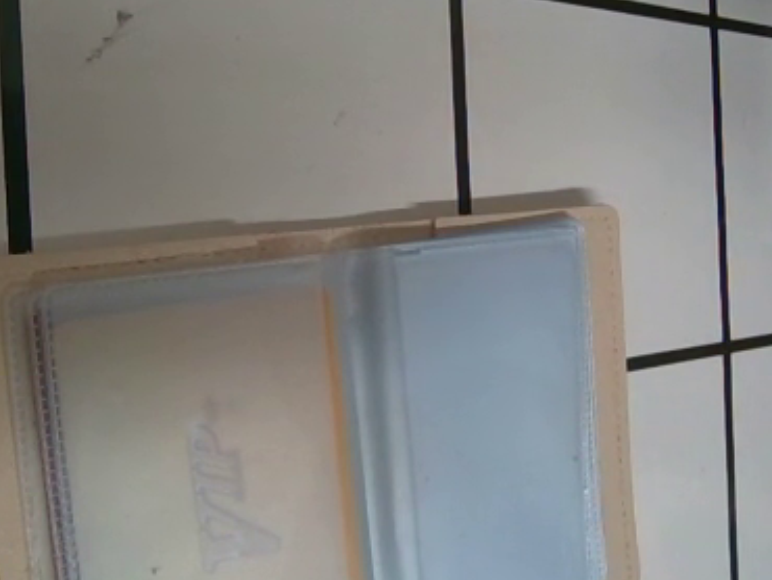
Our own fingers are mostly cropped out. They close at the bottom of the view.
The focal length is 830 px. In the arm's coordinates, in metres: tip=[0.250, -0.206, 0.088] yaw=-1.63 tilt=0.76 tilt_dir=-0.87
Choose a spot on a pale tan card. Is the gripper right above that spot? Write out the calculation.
Pale tan card: at (195, 470)
Spot straight below the gripper: (176, 458)
Offset right in the picture ≈ 0.004 m
Offset up in the picture ≈ -0.003 m
Picture right, in the arm's axes = (cos(yaw), sin(yaw)) = (cos(-1.63), sin(-1.63)) = (-0.059, -0.998)
Picture up, in the arm's axes = (-sin(yaw), cos(yaw)) = (0.998, -0.059)
Move = offset right * picture right + offset up * picture up = 0.004 * (-0.059, -0.998) + (-0.003) * (0.998, -0.059) = (-0.003, -0.004) m
Target = tip + move = (0.250, -0.206) + (-0.003, -0.004) = (0.247, -0.210) m
Distance to move = sqrt((-0.003)^2 + (-0.004)^2) = 0.005 m
Lined up (within 0.02 m)? 0.005 < 0.02, so yes
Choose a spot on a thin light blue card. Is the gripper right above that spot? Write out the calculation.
Thin light blue card: at (487, 426)
Spot straight below the gripper: (176, 458)
Offset right in the picture ≈ 0.073 m
Offset up in the picture ≈ -0.001 m
Picture right, in the arm's axes = (cos(yaw), sin(yaw)) = (cos(-1.63), sin(-1.63)) = (-0.059, -0.998)
Picture up, in the arm's axes = (-sin(yaw), cos(yaw)) = (0.998, -0.059)
Move = offset right * picture right + offset up * picture up = 0.073 * (-0.059, -0.998) + (-0.001) * (0.998, -0.059) = (-0.005, -0.073) m
Target = tip + move = (0.250, -0.206) + (-0.005, -0.073) = (0.245, -0.279) m
Distance to move = sqrt((-0.005)^2 + (-0.073)^2) = 0.073 m
Lined up (within 0.02 m)? 0.073 >= 0.02, so no
